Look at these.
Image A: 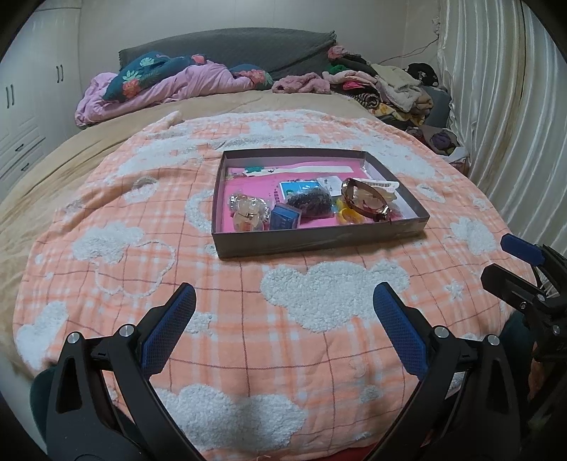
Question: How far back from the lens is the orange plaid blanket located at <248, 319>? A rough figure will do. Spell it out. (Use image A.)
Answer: Twenty centimetres

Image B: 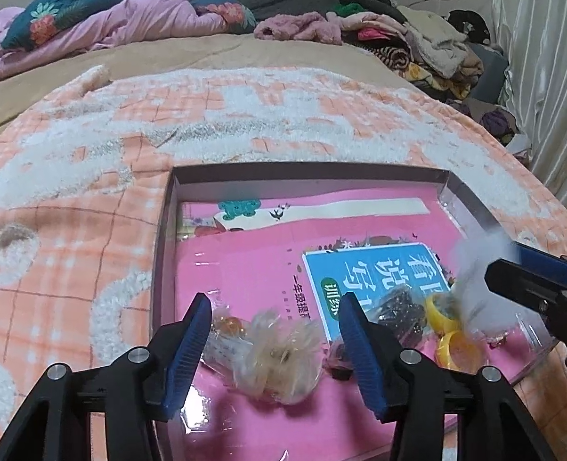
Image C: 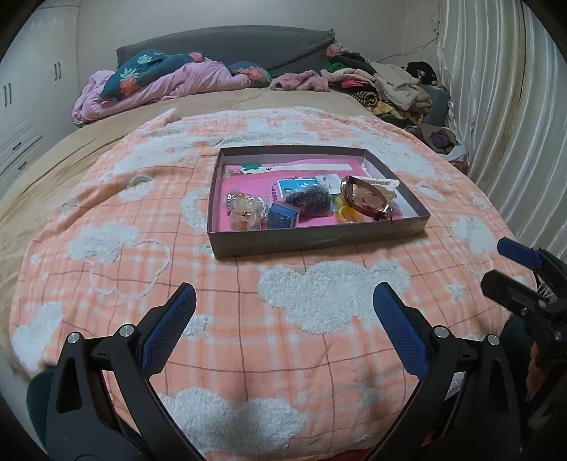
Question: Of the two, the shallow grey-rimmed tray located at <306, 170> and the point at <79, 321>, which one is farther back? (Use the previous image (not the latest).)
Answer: The shallow grey-rimmed tray located at <306, 170>

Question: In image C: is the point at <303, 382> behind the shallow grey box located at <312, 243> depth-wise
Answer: No

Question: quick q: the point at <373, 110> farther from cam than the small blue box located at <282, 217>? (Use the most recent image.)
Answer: Yes

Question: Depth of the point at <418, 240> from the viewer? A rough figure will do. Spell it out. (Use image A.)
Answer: Twenty-nine centimetres

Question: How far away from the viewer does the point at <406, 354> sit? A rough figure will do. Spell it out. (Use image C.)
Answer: Seven centimetres

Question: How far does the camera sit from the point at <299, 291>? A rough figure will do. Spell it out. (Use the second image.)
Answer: Nineteen centimetres

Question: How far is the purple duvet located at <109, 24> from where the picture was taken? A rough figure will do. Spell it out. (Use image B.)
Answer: Eighty-five centimetres

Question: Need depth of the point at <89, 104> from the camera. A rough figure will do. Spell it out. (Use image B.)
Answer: Thirty-eight centimetres

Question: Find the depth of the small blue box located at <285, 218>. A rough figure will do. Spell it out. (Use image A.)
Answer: Twenty-four centimetres

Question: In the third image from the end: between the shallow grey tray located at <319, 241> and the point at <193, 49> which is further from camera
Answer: The point at <193, 49>

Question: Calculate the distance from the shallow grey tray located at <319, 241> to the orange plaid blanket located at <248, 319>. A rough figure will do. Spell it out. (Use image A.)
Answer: Twelve centimetres

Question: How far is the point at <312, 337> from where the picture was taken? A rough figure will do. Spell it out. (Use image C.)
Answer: Eighteen centimetres

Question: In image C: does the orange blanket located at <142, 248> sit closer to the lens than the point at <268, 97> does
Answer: Yes

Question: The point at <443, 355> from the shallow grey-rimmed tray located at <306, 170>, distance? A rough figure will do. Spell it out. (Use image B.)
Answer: Nineteen centimetres

